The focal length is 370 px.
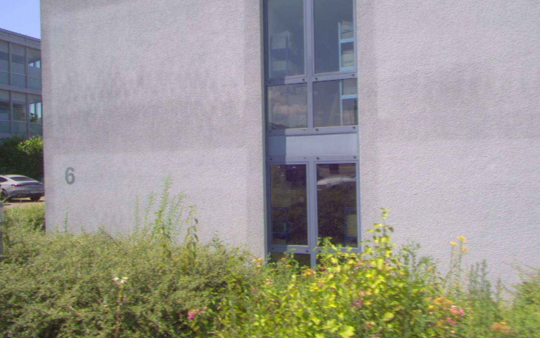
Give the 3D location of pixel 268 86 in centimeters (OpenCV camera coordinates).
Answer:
(-2, -159, 747)

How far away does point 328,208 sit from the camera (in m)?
11.5

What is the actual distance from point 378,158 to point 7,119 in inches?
1261

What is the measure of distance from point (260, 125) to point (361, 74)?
2140mm

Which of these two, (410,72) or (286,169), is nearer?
(410,72)

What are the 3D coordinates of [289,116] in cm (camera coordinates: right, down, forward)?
(42, -106, 784)

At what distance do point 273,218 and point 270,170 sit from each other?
95 cm

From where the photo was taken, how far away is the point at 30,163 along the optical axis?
88.8ft

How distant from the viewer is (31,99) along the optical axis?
31104mm

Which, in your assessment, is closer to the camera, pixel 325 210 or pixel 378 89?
pixel 378 89

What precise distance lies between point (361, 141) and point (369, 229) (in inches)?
60.4

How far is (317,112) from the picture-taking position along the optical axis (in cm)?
802

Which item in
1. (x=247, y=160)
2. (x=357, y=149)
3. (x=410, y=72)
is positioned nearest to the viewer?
(x=410, y=72)

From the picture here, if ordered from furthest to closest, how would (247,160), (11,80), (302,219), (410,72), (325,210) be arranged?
1. (11,80)
2. (325,210)
3. (302,219)
4. (247,160)
5. (410,72)

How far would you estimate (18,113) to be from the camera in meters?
34.8

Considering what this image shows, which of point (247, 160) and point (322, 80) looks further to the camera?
point (247, 160)

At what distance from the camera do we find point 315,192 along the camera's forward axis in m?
7.17

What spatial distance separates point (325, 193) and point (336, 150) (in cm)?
420

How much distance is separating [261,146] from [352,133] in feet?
5.90

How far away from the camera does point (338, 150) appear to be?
7.01 meters

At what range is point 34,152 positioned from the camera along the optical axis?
2717 centimetres

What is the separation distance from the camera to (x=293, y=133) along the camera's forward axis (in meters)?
7.30

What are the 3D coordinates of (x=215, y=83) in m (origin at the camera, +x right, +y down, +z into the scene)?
(-1.11, -1.69, 7.75)
